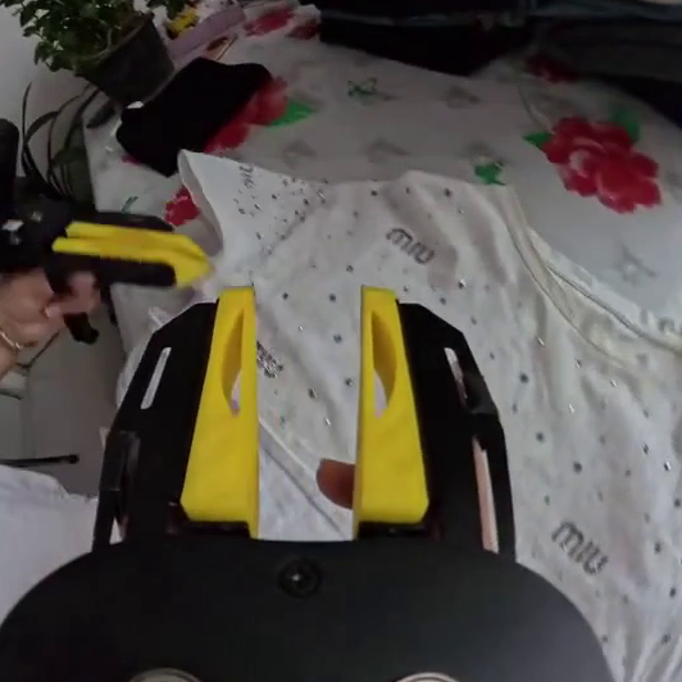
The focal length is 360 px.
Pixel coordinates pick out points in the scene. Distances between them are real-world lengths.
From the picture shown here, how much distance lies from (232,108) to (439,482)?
58.4cm

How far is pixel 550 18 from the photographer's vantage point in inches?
11.11

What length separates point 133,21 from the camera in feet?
1.428

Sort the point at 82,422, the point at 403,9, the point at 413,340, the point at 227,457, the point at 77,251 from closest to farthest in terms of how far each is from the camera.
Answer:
the point at 227,457, the point at 413,340, the point at 77,251, the point at 403,9, the point at 82,422

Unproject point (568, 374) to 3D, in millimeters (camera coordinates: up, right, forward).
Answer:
(-29, 172, 246)

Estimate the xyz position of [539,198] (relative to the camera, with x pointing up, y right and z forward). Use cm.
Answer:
(13.0, 19.5, 30.3)

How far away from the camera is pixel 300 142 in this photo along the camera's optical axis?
407mm

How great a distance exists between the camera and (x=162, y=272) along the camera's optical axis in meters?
0.209

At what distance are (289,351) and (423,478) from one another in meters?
0.248

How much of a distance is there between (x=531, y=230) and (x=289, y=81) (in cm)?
43.2

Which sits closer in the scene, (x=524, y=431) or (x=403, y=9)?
(x=524, y=431)

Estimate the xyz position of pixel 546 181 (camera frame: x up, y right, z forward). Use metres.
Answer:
(0.149, 0.210, 0.305)

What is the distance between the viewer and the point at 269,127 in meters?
0.434

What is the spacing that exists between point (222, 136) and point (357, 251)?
0.324 meters

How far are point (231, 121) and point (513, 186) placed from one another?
41.7cm

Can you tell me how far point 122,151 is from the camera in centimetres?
53.2

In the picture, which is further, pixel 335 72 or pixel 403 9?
pixel 335 72

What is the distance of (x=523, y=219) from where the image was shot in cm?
28.5

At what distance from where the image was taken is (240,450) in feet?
0.231

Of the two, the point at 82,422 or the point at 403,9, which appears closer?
the point at 403,9

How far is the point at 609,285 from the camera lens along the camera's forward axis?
0.854 feet

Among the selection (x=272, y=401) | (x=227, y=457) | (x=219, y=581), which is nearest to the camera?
(x=219, y=581)

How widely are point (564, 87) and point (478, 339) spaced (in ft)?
1.168
